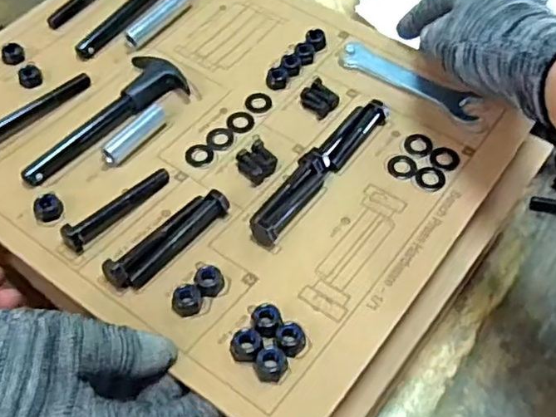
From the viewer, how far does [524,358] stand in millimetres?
423

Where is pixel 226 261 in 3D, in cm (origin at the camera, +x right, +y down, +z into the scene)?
(-3.0, 3.1, 35.1)

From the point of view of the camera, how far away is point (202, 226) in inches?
14.14

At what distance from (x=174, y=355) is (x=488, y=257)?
27.1cm

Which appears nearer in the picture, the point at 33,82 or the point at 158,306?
the point at 158,306

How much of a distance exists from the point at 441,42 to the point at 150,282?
0.739 feet

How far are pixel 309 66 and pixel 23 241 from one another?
23.4 cm

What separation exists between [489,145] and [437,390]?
17.0cm

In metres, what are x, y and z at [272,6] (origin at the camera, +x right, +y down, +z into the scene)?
(-0.005, -0.165, 0.486)

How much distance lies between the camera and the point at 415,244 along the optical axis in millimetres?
359

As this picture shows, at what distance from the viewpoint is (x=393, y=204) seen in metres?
0.378

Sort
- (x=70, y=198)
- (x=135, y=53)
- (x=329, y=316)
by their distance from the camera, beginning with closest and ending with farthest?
(x=329, y=316) → (x=70, y=198) → (x=135, y=53)

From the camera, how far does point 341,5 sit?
0.552 metres

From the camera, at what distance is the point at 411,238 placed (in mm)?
362

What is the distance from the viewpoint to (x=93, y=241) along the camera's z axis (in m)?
0.360

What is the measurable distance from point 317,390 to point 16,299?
0.631 feet

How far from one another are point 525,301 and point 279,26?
285 millimetres

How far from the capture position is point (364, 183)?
38.8 centimetres

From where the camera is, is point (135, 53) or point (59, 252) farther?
point (135, 53)

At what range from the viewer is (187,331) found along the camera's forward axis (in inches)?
12.68

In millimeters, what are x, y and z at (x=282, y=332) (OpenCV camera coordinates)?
(3, 65, 313)

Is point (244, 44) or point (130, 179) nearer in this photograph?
point (130, 179)

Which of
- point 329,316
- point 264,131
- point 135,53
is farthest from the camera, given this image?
point 135,53
